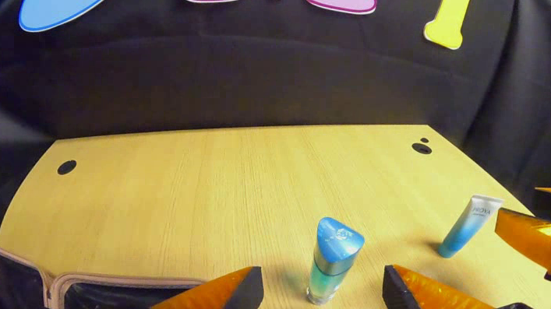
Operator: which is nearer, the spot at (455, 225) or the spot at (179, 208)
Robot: The spot at (455, 225) is closer to the camera.
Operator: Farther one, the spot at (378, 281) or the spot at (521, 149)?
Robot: The spot at (521, 149) is more distant.
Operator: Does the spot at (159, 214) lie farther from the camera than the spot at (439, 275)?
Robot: yes
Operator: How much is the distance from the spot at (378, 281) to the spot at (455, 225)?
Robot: 13.4 centimeters
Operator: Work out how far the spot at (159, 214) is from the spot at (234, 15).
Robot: The distance is about 38.7 centimeters.
